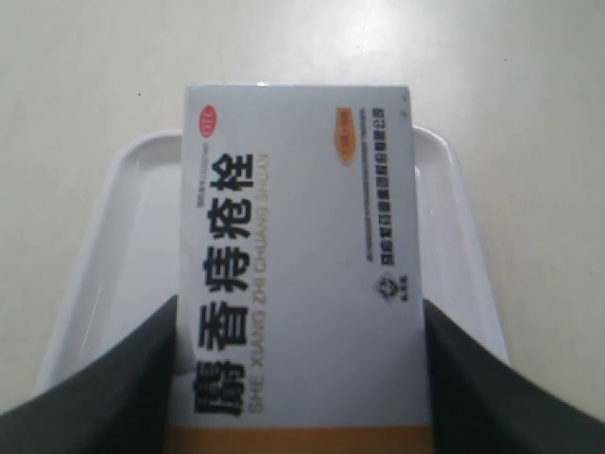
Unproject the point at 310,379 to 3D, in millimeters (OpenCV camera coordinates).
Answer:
(2, 34, 92)

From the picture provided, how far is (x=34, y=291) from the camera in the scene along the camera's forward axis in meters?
0.235

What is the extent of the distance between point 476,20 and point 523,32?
1.31 inches

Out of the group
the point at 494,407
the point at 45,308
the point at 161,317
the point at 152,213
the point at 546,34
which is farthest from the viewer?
the point at 546,34

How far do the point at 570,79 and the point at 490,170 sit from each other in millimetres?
97

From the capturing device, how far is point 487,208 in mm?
245

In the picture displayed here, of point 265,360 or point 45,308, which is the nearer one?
point 265,360

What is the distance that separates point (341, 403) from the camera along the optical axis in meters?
0.071

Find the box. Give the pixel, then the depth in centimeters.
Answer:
(298,246), 9.8 centimeters

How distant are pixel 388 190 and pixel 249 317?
0.131 ft

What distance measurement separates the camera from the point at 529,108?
0.285 metres

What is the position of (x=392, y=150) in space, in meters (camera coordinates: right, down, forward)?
(0.021, -0.012, 0.104)

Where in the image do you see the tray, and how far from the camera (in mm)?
[124, 209], 257 mm

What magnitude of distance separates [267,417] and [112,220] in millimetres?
209

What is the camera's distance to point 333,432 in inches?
2.46

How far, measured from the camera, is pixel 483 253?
229 mm

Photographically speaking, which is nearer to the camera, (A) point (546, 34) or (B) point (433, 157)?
(B) point (433, 157)

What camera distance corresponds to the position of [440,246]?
0.231 meters

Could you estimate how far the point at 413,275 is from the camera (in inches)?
3.84
